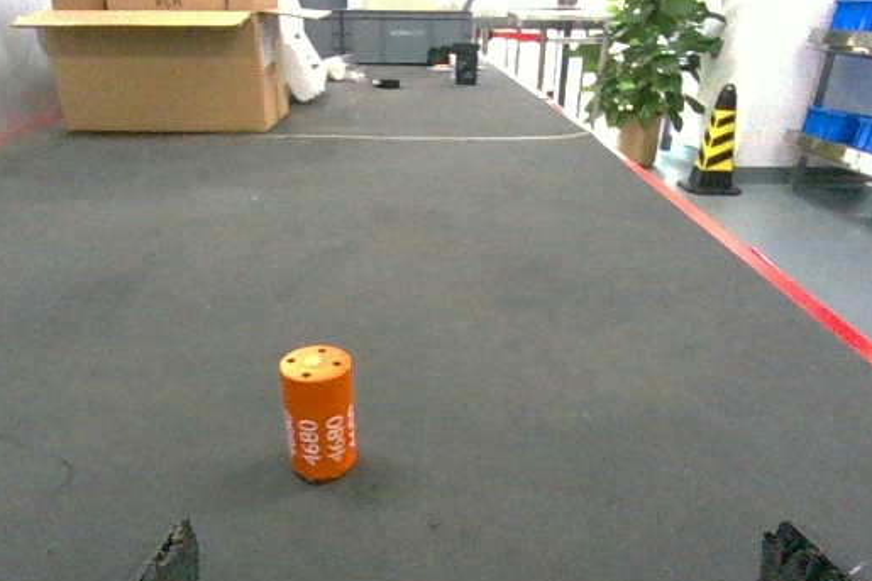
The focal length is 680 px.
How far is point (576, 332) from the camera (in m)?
0.634
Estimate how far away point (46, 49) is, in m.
1.420
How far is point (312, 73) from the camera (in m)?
1.929
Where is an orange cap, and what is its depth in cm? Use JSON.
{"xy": [317, 412], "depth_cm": 41.3}
